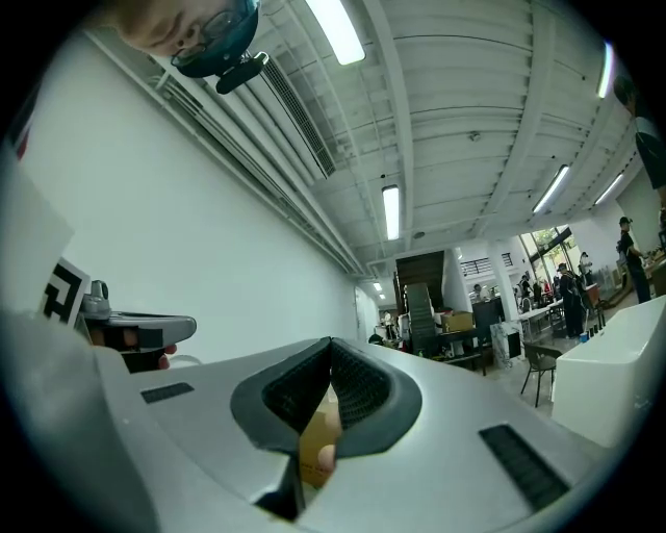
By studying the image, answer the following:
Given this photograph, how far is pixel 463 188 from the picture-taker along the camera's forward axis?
1844 millimetres

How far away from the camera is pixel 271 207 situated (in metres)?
1.819

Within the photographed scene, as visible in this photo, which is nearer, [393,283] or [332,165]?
[332,165]

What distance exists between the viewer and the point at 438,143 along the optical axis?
1.291m

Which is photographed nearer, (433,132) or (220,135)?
(220,135)

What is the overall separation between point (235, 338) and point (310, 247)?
183.8cm

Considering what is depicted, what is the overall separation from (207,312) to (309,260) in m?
1.708

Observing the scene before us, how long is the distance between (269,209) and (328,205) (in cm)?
89.0

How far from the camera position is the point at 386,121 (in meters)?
1.162

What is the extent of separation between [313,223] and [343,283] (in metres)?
2.109

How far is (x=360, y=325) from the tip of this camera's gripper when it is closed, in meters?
4.612

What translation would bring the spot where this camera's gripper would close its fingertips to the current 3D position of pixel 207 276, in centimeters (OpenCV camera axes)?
(-90.3, 4.1, 85.8)

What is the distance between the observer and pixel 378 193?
2044mm

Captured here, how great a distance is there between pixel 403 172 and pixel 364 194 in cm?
61.7

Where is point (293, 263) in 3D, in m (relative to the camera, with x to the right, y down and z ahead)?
(-0.515, 0.005, 2.064)

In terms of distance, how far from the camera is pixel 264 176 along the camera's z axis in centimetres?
147.3

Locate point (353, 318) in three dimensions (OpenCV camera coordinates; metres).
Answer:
(0.556, 1.450, 4.013)

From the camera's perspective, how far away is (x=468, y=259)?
329.9 cm

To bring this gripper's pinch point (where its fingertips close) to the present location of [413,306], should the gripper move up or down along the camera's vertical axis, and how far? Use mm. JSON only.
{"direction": "down", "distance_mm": 877}

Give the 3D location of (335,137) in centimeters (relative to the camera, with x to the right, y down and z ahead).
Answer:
(3.3, -127.9, 134.3)

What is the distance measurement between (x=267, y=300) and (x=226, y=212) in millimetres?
918

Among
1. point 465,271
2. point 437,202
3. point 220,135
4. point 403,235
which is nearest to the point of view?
point 220,135

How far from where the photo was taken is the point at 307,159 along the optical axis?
4.524 feet

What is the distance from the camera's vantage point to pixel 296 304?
75.14 inches

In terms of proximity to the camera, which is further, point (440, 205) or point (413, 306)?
point (413, 306)

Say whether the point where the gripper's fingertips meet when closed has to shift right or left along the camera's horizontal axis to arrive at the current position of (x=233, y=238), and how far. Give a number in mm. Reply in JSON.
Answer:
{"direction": "left", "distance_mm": 868}

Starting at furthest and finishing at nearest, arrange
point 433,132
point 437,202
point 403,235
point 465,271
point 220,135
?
1. point 465,271
2. point 403,235
3. point 437,202
4. point 433,132
5. point 220,135
